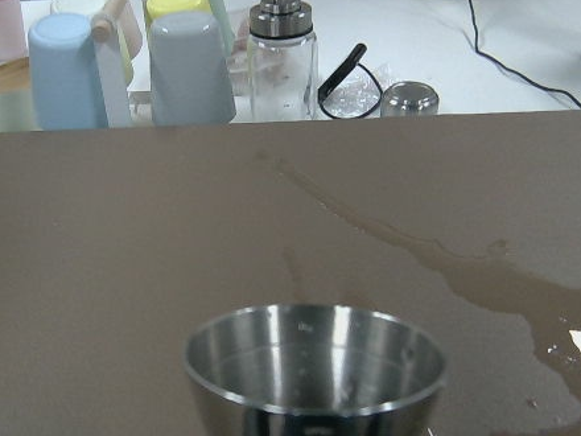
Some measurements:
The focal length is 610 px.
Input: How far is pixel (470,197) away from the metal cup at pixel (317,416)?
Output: 26.1cm
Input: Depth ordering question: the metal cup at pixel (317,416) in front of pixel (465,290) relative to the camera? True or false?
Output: true
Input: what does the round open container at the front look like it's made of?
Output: It looks like shiny metal, probably stainless steel.
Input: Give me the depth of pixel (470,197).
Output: 39.2cm
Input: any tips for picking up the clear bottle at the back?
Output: Grip it gently around the body and keep it upright, since it looks breakable.
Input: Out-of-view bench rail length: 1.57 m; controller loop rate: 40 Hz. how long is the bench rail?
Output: The bench rail is 1.57 m long.
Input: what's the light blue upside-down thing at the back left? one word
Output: Cup
